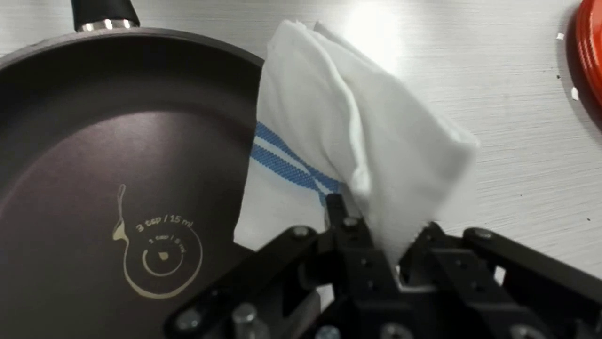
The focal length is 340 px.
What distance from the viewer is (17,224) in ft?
0.815

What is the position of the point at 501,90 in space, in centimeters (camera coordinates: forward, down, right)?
(40.8, -9.6, 23.7)

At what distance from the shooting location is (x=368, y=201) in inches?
5.59

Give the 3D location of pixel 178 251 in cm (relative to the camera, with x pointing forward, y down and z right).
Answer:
(27.4, 6.4, -9.7)

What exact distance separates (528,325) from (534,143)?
404 millimetres

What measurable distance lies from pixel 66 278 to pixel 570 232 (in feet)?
1.623

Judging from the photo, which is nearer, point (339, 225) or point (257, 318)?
point (257, 318)

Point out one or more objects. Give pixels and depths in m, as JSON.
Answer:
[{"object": "pan", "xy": [197, 155], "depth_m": 0.294}]

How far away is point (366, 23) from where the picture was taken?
376mm

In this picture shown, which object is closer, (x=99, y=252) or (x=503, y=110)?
(x=99, y=252)

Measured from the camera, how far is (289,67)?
0.163 metres

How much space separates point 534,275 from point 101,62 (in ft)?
0.924

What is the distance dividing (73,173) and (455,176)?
0.882 feet

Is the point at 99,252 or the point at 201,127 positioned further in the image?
the point at 201,127

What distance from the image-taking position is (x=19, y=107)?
0.240 m

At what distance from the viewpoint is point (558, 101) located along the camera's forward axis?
0.430 meters

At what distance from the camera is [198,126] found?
0.296 metres

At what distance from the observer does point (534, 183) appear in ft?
1.284
